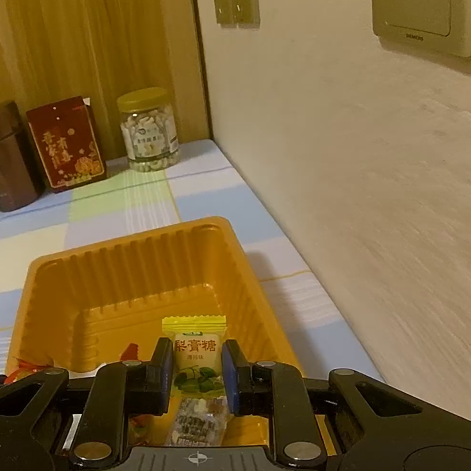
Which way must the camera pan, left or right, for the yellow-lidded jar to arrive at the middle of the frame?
left

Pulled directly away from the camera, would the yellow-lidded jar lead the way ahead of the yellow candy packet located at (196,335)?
yes

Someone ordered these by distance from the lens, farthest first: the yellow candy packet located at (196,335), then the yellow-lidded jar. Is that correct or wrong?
wrong

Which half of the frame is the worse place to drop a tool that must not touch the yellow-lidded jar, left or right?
left

